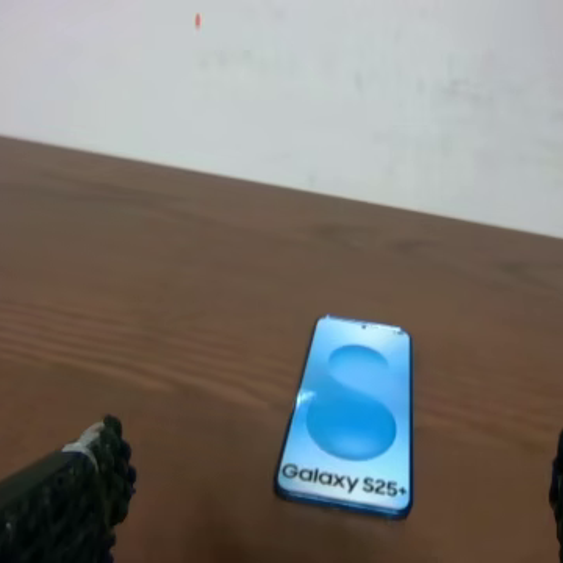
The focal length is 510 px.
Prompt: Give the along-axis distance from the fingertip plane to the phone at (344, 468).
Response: 5.3 inches

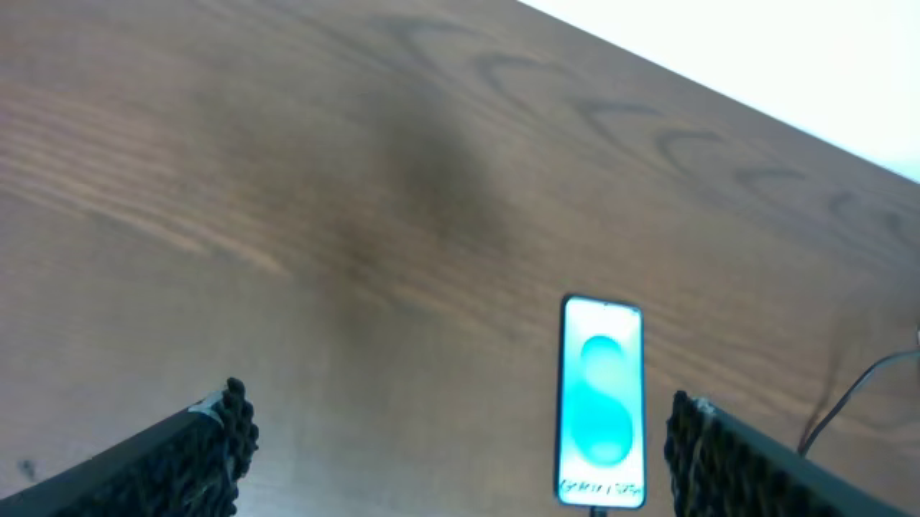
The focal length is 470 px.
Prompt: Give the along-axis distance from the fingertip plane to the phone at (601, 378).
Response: 8.9 inches

